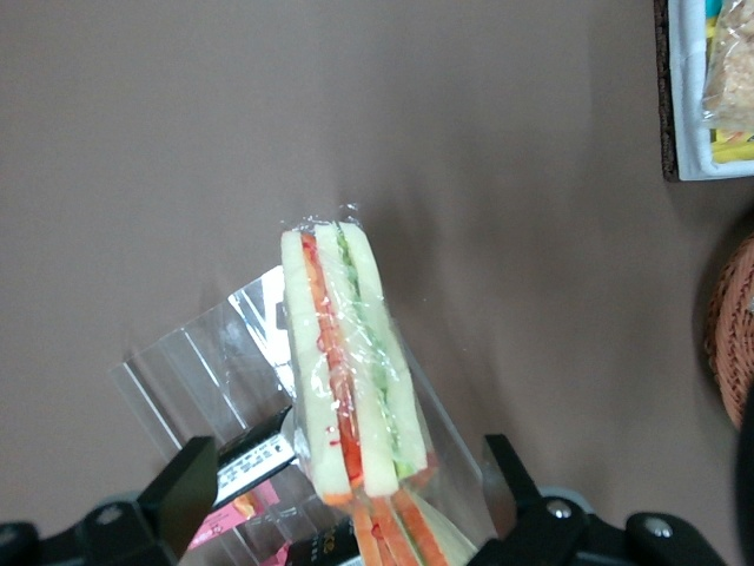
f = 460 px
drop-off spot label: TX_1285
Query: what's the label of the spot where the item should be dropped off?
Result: the drop-off spot is labelled TX_1285.
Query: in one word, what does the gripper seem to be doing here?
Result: picking
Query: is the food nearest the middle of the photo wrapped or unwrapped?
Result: it's wrapped in clear plastic.
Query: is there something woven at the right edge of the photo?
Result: yes, a brown woven item
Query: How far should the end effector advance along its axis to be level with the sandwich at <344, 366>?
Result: Depth-wise, along the approach, the sandwich at <344, 366> lies in front of the fingers by 47 millimeters.
